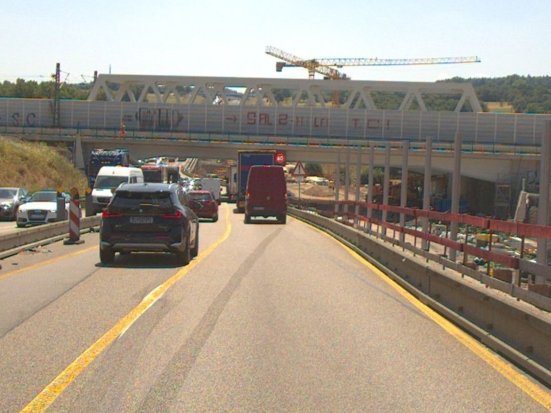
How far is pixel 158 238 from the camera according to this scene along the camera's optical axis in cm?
1925

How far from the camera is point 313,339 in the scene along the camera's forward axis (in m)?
10.3

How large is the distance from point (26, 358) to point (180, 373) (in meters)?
1.53

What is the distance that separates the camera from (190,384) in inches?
311

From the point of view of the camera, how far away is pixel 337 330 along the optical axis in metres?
11.1

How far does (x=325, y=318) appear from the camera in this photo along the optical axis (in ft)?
39.3

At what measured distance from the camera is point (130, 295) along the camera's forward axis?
1413 centimetres

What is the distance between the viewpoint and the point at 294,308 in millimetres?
12911

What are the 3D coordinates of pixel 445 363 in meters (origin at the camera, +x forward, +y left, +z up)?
(9.00, -1.53, -1.35)

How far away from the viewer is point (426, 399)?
7.40 metres

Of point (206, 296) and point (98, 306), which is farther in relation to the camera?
point (206, 296)

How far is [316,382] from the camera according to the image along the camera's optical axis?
8.04 meters

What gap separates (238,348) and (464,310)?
3446 millimetres

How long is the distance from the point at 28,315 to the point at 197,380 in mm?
4358

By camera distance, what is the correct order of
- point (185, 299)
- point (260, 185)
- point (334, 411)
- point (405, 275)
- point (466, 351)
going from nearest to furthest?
point (334, 411) < point (466, 351) < point (185, 299) < point (405, 275) < point (260, 185)

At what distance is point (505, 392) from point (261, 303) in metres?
6.12

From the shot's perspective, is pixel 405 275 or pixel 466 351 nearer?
pixel 466 351

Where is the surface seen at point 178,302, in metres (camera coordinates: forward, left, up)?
(13.33, 1.30, -1.23)

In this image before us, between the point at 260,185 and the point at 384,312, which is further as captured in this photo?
the point at 260,185

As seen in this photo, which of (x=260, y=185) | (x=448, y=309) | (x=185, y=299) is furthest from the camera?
(x=260, y=185)

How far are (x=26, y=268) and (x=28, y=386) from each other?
11.4 meters

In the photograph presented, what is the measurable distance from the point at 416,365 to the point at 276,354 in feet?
4.31

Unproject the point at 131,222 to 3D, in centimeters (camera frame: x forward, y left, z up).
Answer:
(1926, 279, -30)
